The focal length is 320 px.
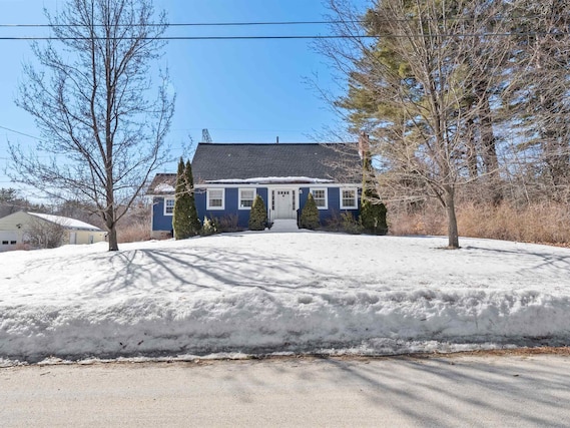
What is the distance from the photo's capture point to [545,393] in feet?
9.39

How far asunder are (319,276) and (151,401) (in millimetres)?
4042

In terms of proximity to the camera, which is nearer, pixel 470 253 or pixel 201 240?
pixel 470 253

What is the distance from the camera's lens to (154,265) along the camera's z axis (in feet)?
25.3

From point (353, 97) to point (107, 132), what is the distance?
39.3 feet

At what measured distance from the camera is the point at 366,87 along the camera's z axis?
1066 cm

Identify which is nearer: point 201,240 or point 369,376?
point 369,376

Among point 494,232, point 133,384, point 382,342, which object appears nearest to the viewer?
point 133,384

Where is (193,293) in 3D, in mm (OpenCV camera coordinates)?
(-1496, 1295, 5213)

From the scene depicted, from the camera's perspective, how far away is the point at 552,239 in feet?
43.8

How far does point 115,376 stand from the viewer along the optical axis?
3.28 metres

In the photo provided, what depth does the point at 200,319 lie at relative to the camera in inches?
170

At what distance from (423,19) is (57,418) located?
1228 centimetres

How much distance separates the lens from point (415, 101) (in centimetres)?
1117

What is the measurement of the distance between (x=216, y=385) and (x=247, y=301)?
1.66 m

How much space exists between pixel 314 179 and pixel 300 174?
1.33m

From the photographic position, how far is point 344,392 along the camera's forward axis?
290cm

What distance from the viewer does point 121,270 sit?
7.23 meters

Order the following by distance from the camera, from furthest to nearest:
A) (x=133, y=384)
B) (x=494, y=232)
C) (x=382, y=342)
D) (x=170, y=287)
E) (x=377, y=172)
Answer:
1. (x=494, y=232)
2. (x=377, y=172)
3. (x=170, y=287)
4. (x=382, y=342)
5. (x=133, y=384)

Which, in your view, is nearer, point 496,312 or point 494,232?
point 496,312

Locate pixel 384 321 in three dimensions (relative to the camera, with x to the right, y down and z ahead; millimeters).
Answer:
(1357, 1469, 4403)

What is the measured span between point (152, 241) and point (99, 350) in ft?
43.9

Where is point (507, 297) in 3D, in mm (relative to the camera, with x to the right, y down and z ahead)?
(3354, 1254, 4874)
